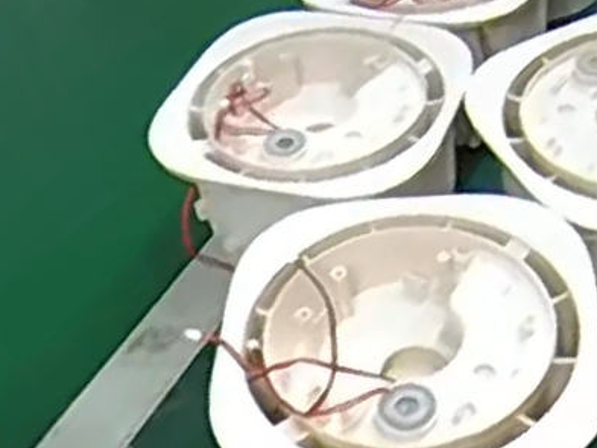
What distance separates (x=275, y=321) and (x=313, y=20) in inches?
8.29

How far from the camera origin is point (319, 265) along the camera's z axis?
0.43m

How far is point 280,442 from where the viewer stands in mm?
359

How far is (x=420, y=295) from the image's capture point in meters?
0.43

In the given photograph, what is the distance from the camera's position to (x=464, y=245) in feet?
1.37

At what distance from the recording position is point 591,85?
0.48 metres

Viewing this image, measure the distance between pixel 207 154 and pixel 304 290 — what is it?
4.21 inches

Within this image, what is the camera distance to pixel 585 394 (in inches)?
13.70

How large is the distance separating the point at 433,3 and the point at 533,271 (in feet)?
0.69

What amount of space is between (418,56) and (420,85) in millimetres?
25

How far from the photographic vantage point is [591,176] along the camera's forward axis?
0.43m

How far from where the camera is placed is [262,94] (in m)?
0.53

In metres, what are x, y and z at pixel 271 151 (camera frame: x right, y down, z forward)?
(-0.012, -0.034, 0.482)

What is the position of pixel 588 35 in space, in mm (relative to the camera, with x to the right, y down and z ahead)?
(143, -93, 505)

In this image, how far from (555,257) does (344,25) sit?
208 millimetres

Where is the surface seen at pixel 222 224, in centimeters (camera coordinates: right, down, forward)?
(-3.6, 0.0, 51.0)

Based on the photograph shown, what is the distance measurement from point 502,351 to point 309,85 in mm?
228

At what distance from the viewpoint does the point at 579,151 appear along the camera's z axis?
44.9cm
